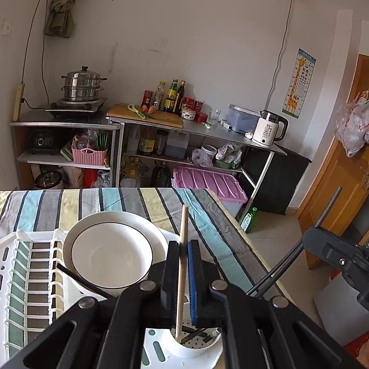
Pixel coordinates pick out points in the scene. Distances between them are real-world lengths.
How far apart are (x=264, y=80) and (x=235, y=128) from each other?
56.3cm

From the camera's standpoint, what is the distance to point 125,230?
29.3 centimetres

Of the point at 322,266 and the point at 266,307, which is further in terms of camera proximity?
the point at 322,266

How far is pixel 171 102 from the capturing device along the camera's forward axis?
137.4 cm

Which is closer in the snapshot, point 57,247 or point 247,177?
point 57,247

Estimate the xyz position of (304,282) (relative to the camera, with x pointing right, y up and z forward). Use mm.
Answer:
(943, -751, 1196)

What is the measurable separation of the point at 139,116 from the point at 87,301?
1062 millimetres

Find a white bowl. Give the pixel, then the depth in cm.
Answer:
[110,257], 26.2 cm

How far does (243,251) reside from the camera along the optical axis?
415 mm

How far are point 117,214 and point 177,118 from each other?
3.330 feet

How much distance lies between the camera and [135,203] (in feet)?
1.535

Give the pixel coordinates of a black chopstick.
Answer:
(78, 279)

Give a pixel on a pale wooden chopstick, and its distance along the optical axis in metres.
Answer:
(183, 227), 0.136 metres

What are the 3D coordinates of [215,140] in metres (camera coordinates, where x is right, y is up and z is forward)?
(0.259, 0.371, 1.624)

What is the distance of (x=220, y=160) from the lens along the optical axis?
1.574 meters

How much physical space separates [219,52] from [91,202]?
1.438 metres

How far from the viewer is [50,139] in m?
1.049

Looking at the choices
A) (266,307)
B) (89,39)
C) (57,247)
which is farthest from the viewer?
(89,39)

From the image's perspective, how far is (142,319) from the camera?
6.2 cm

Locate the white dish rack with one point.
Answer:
(2, 282)

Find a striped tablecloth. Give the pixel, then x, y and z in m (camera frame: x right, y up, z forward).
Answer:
[127,199], at (-0.140, -0.036, 0.472)

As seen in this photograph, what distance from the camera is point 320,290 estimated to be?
1133mm
